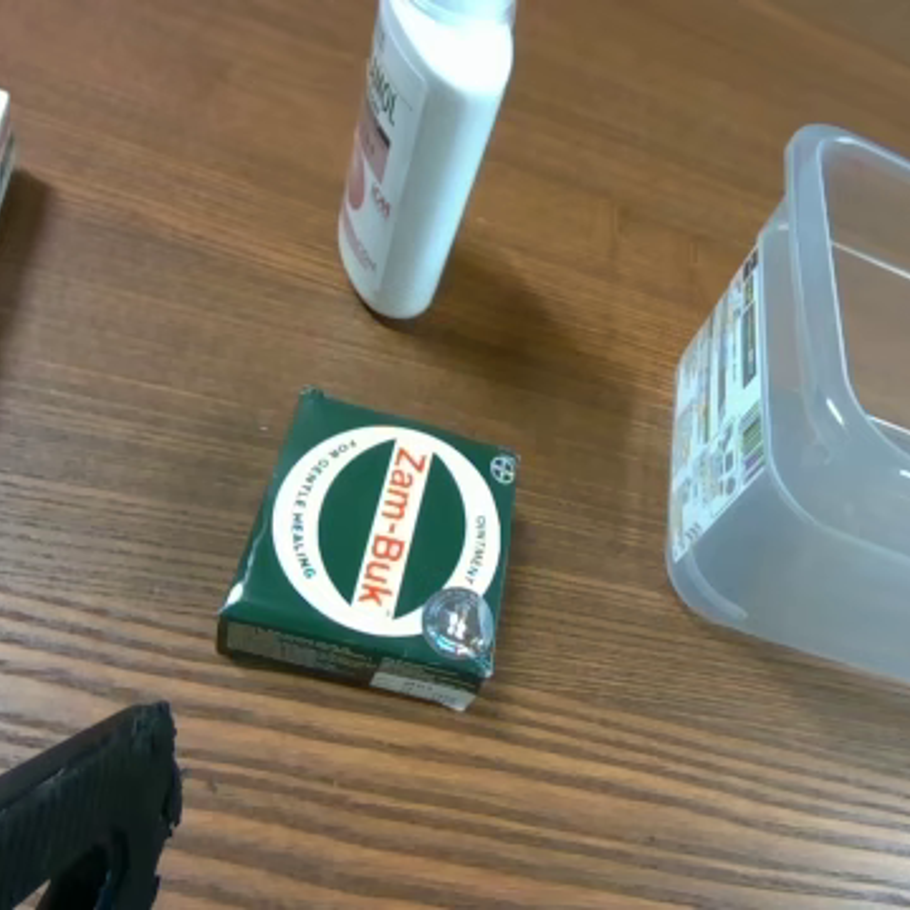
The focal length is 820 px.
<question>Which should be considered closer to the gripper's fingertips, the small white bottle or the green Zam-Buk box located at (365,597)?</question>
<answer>the green Zam-Buk box</answer>
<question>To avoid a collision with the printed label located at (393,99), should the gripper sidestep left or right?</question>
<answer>right</answer>
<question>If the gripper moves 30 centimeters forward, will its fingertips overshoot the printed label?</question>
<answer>yes</answer>
